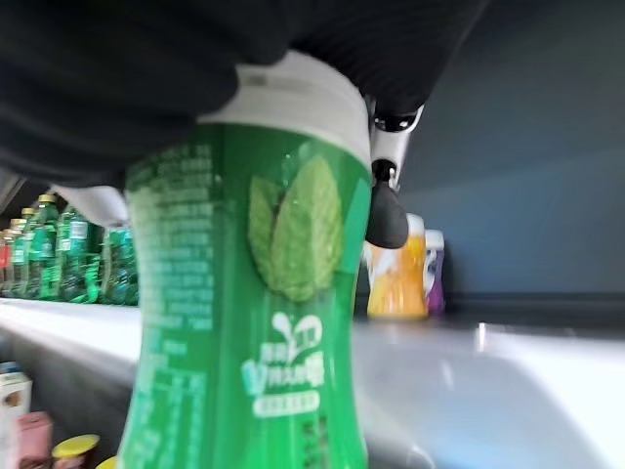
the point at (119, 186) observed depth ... 7.3 cm
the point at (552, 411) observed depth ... 13.0 cm
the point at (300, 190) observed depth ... 6.1 cm
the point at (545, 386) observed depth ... 13.4 cm
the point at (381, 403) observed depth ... 17.0 cm
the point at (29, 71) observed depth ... 4.5 cm
